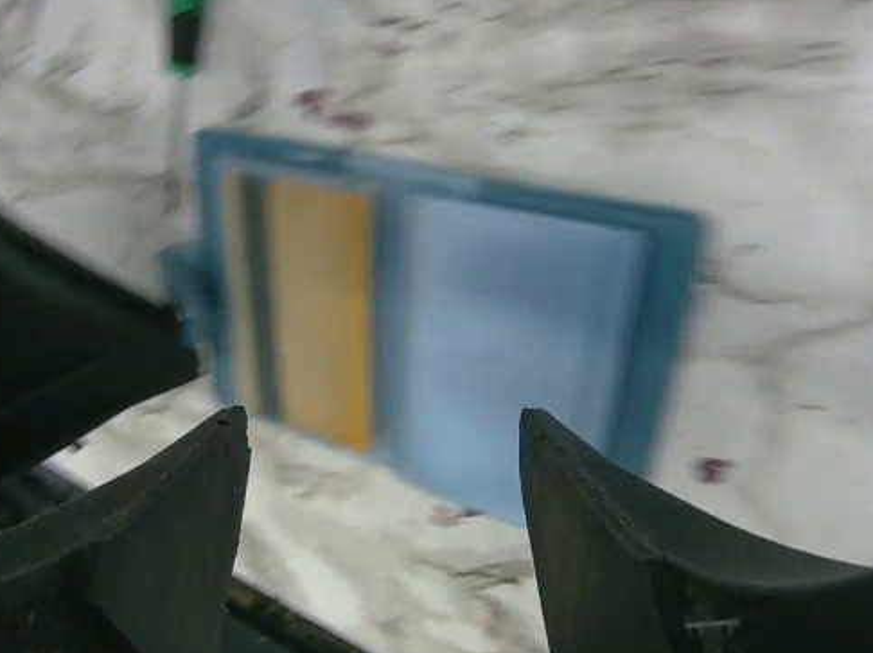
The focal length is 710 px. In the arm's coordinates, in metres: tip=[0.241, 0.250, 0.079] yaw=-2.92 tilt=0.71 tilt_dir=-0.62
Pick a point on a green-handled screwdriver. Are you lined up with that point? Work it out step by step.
Green-handled screwdriver: pixel (185, 24)
Going straight down, the gripper lands at: (495, 337)
Gap right in the image ≈ -0.102 m
Gap up in the image ≈ 0.084 m
Image right, in the arm's axes = (cos(yaw), sin(yaw)) = (cos(-2.92), sin(-2.92)) = (-0.976, -0.220)
Image up, in the arm's axes = (-sin(yaw), cos(yaw)) = (0.220, -0.976)
Move = gap right × image right + gap up × image up = -0.102 × (-0.976, -0.220) + 0.084 × (0.220, -0.976) = (0.118, -0.060) m
Target = tip + move = (0.241, 0.250) + (0.118, -0.060) = (0.359, 0.190) m
Distance to move = √(0.118² + (-0.060)²) = 0.132 m
Lined up (within 0.02 m)? 0.132 ≥ 0.02, so no
